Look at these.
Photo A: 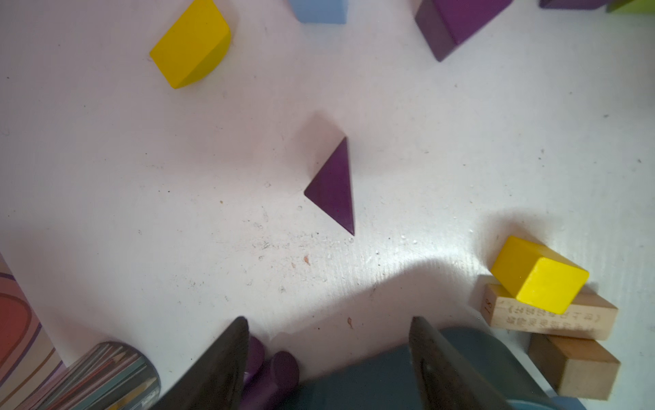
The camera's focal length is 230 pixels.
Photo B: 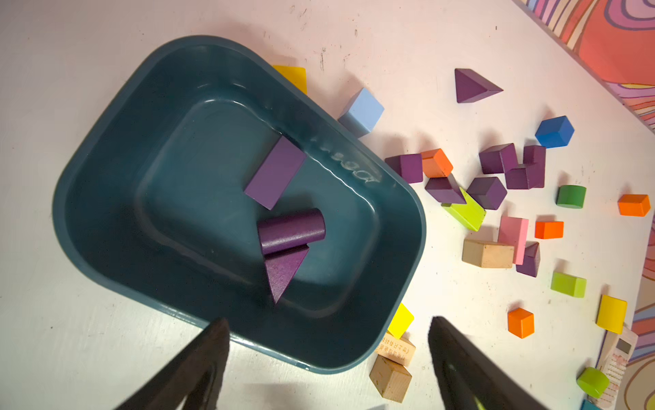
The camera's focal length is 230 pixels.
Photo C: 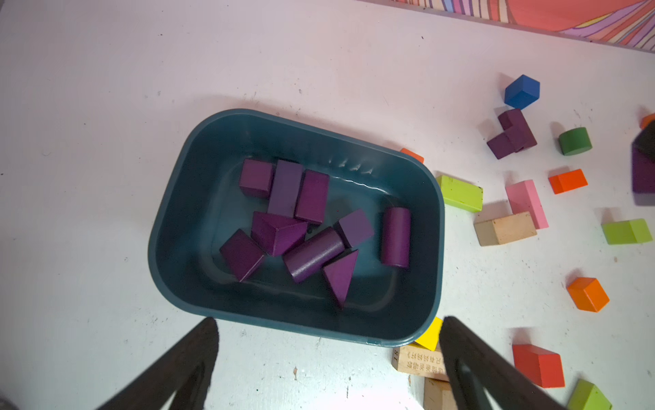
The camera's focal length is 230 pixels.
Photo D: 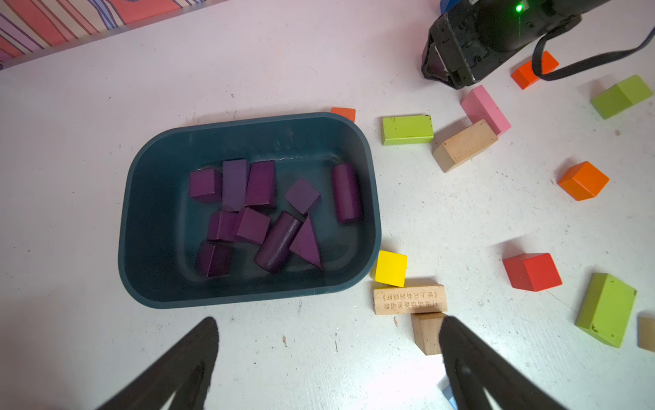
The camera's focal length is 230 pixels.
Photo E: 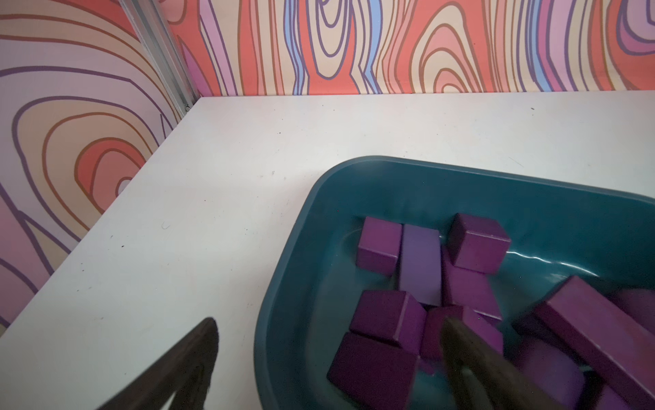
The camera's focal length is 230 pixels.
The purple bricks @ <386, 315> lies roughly six centimetres from the fingertips.
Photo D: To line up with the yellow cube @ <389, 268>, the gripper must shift right.
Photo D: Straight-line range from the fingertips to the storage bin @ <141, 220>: twenty-four centimetres.
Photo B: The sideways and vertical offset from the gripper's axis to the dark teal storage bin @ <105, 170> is fourteen centimetres to the left and four centimetres up.
